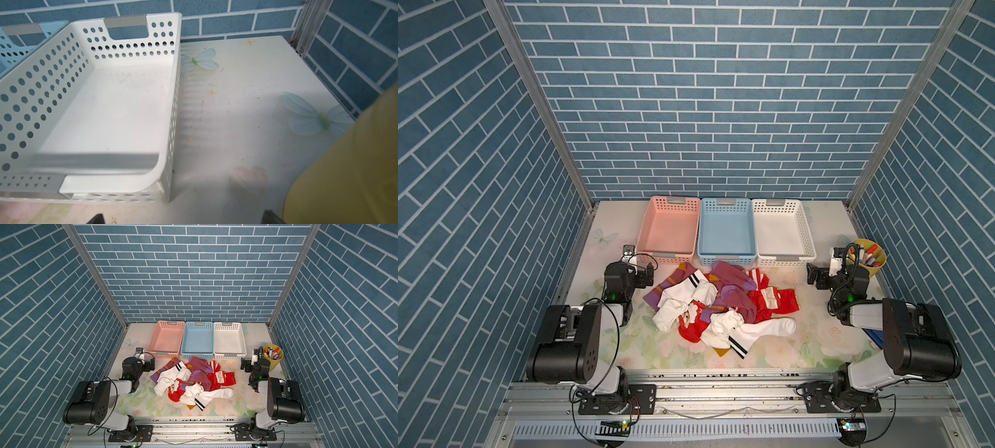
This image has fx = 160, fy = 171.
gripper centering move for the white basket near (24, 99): left: 20.8 cm and up: 2.6 cm
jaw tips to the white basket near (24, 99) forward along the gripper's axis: 14.0 cm
